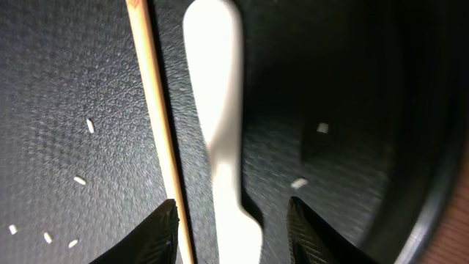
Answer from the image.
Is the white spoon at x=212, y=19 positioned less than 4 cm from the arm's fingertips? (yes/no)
No

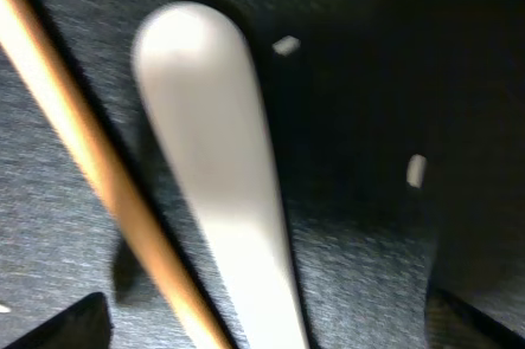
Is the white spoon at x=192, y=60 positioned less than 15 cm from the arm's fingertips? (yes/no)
Yes

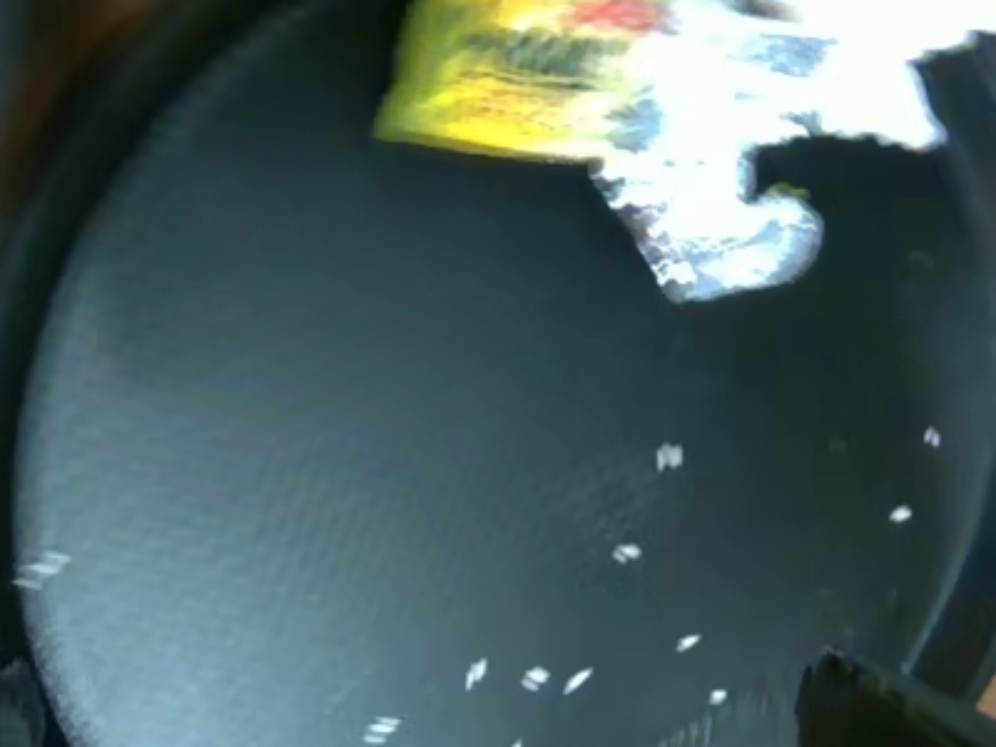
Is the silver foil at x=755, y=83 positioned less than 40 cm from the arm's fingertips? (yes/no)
Yes

